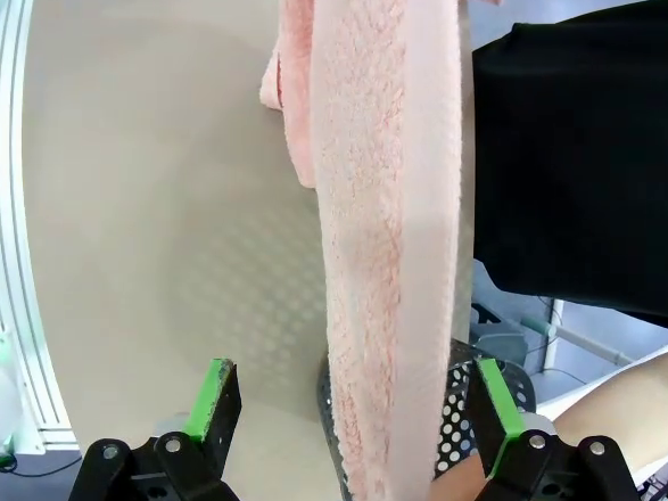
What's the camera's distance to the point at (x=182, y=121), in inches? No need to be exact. 17 inches, roughly.
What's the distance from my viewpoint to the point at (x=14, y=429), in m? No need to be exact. Estimated at 0.52 meters.
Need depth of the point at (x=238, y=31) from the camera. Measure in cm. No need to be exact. The point at (x=238, y=31) sits about 44 centimeters away.
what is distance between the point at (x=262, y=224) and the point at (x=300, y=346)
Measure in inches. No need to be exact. I'd say 7 inches.
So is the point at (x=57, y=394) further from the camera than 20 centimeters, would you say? yes
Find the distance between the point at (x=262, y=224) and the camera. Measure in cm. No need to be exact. I'd say 48 centimeters.
